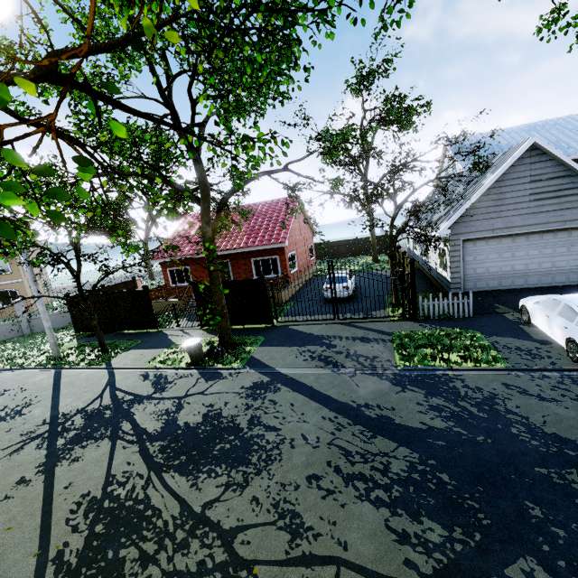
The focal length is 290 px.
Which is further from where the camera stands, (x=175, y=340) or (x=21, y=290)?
(x=21, y=290)

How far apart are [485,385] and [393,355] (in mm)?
2767

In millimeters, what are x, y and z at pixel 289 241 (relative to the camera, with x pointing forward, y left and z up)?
(20359, -32, 3340)

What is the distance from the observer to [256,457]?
622cm

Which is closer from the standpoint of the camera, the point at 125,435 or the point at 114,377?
the point at 125,435

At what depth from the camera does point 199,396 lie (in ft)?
29.6

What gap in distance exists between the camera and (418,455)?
568cm

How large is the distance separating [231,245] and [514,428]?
1728cm

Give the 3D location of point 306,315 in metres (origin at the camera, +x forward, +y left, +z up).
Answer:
(13.98, -0.85, -1.29)

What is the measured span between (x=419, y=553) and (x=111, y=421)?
818 centimetres

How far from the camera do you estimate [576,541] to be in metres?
3.94

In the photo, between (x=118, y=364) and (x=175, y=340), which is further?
(x=175, y=340)

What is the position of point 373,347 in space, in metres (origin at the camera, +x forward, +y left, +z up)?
(10.56, -3.09, -2.13)

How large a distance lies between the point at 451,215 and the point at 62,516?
16163mm

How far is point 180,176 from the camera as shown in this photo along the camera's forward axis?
6438 millimetres

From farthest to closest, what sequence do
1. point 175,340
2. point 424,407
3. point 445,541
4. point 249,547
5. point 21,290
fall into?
point 21,290, point 175,340, point 424,407, point 249,547, point 445,541

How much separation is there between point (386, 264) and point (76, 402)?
78.0 feet

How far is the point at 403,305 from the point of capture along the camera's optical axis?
12.6 m

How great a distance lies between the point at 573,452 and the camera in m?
5.26

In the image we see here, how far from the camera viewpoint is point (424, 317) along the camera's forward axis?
40.9 ft

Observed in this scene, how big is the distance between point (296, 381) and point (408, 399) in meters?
3.29

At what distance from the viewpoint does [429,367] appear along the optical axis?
878cm

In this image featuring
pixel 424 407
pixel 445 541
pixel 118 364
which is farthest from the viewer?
pixel 118 364
